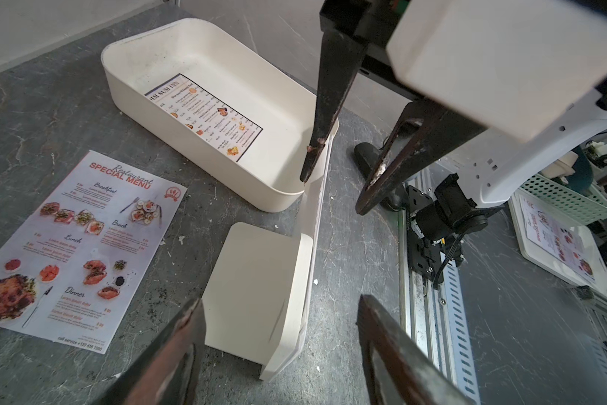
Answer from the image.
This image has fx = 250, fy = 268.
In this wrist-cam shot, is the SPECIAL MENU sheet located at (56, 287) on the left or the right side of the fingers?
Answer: left
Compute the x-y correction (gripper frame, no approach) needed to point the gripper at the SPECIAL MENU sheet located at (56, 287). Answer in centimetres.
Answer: left 23.6 / down 12.9
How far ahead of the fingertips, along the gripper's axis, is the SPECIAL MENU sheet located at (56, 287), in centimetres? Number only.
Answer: 12.0
